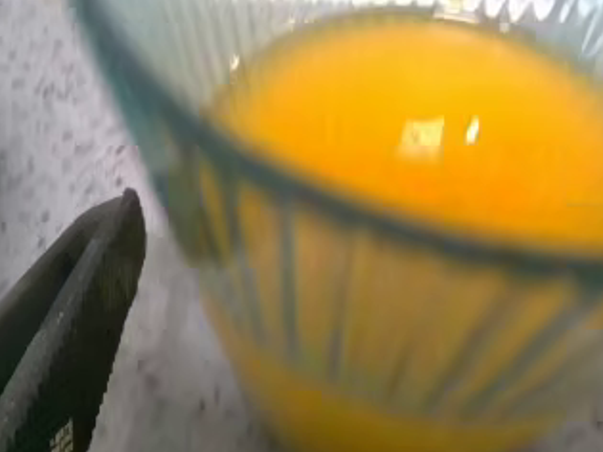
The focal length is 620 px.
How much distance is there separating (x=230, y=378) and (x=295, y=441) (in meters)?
0.03

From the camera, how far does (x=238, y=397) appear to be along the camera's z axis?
5.50 inches

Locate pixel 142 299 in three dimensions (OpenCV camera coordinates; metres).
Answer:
(-0.039, 0.018, 0.153)

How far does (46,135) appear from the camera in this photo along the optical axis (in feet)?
0.60

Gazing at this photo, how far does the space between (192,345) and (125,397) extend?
0.02 metres

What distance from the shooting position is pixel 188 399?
0.14 meters

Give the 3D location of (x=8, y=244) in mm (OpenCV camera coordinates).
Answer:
(-75, 5, 161)

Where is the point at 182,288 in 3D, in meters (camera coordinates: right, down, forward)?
(-0.029, 0.016, 0.155)

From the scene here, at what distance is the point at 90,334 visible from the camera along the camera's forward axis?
9.7 cm

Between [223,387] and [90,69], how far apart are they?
113 millimetres

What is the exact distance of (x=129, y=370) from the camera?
14.3 cm

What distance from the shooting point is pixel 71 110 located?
18.8 centimetres

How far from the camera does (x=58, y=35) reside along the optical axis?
0.21m

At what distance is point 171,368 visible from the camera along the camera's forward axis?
0.14m

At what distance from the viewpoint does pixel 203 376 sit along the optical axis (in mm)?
143

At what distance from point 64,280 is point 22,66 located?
0.421 ft
